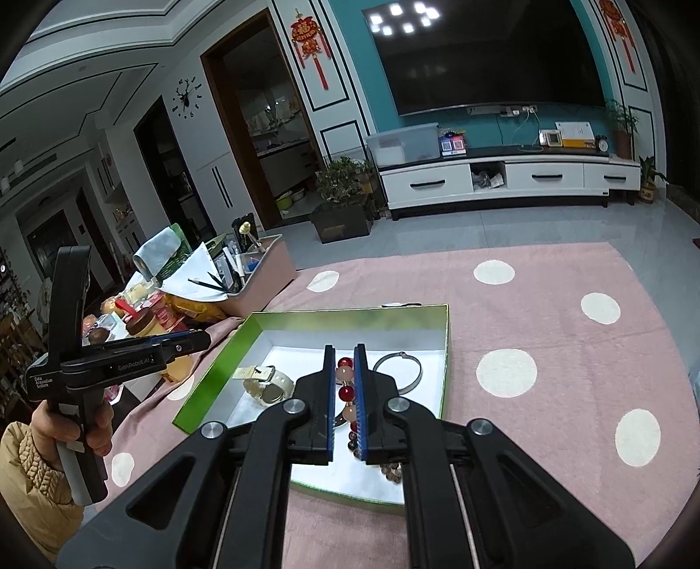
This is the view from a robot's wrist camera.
- delta depth pixel (390, 186) vs pixel (259, 363)?
- approx. 133.6 cm
- delta depth pixel (377, 117) vs pixel (567, 267)?
- approx. 139.5 cm
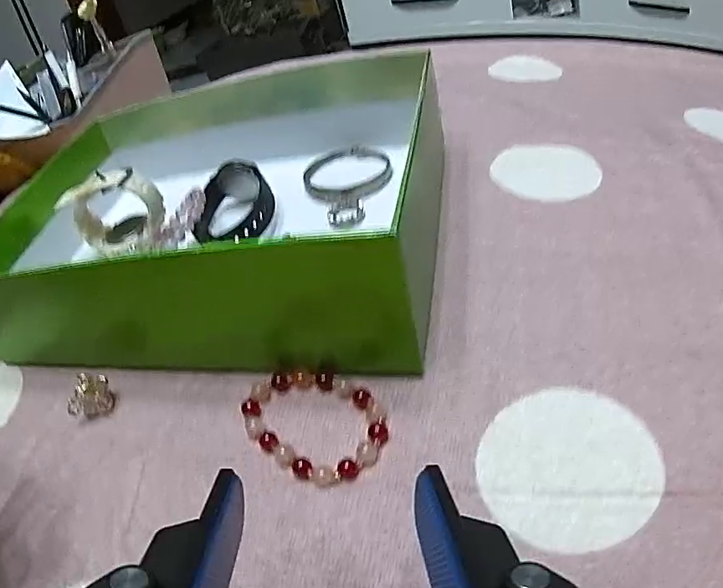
- delta depth pixel (117, 404) vs pixel (404, 266)?
- approx. 6.1 cm
- delta depth pixel (686, 153) vs pixel (654, 240)?
- approx. 5.9 cm
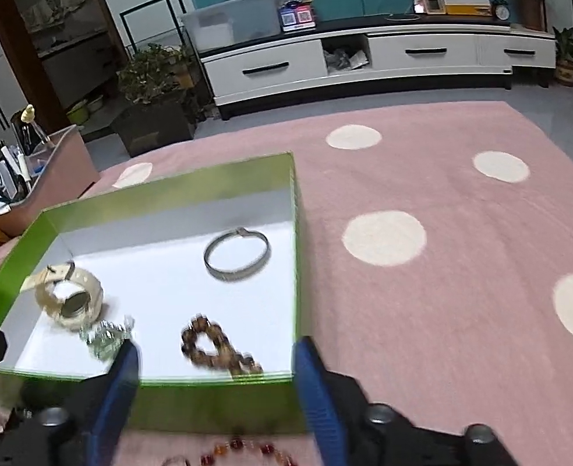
- delta depth pixel (155, 135) vs pixel (435, 342)?
- approx. 150.7 cm
- delta depth pixel (287, 283) vs pixel (167, 391)?
- approx. 13.3 cm
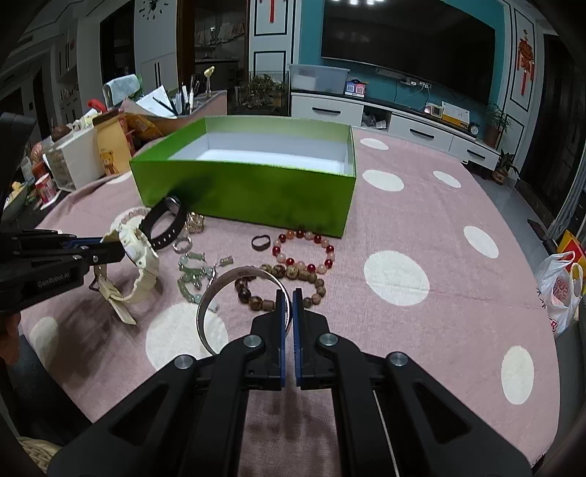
- delta depth pixel (299, 56) vs pixel (298, 246)?
- approx. 135.6 cm
- delta depth pixel (444, 82) vs pixel (230, 285)?
- approx. 111.1 cm
